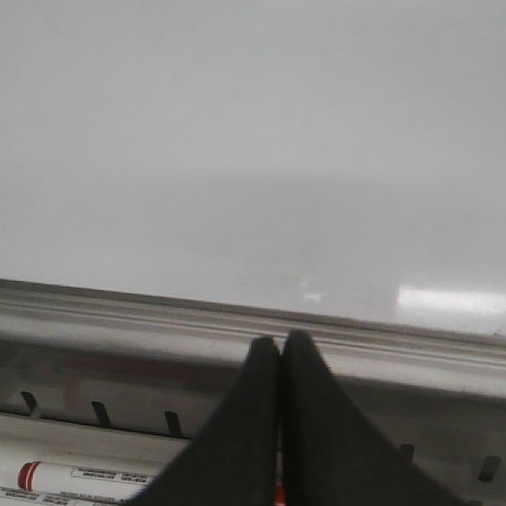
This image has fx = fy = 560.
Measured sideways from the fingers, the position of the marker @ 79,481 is 10.5 centimetres left.
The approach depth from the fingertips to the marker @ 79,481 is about 12.8 centimetres.
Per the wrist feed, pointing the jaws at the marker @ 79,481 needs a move down.
